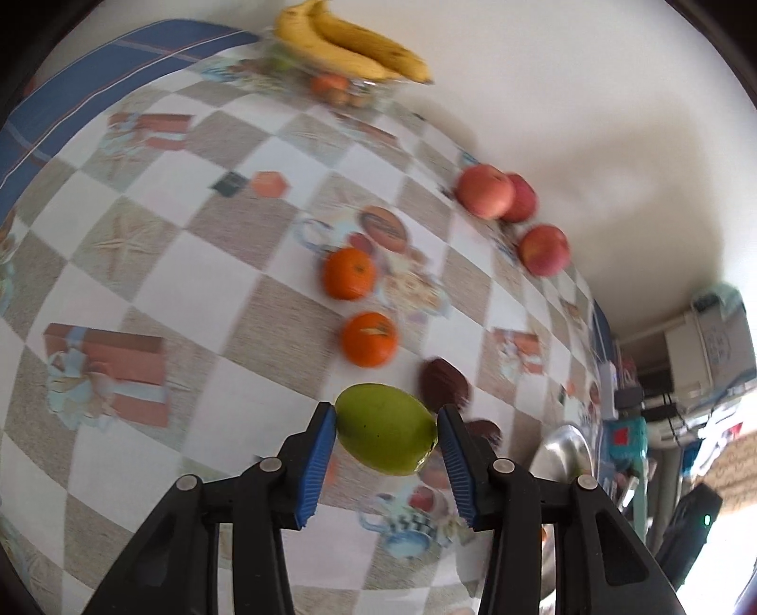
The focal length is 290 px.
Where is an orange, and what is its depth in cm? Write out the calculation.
Pixel: (369, 336)
Opposite edges: (341, 339), (398, 339)
Size in the image = 398 - 341 = 57 px
Physical size ≈ 3.5 cm
Depth = focal length * physical size / size in the image = 290 * 3.5 / 57 = 17.8 cm
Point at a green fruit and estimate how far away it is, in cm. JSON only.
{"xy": [384, 428], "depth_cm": 10.4}
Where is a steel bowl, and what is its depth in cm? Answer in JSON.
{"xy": [563, 455], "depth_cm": 30.8}
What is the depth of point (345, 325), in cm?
18.0
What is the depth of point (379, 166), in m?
0.263
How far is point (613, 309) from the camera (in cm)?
58.1
